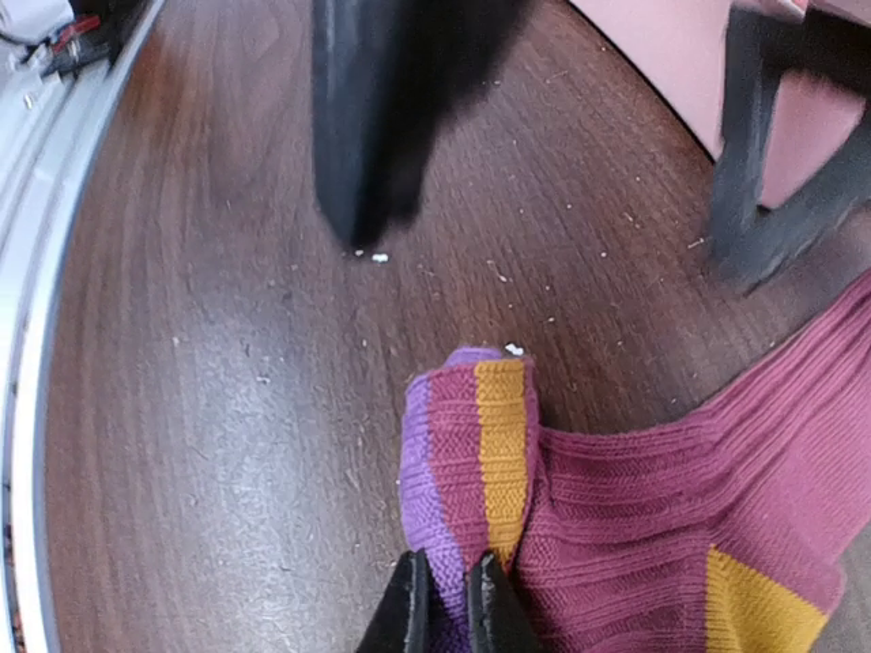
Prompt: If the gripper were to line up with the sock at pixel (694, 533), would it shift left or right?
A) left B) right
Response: B

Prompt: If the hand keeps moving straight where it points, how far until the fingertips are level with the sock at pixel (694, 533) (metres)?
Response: 0.006 m.

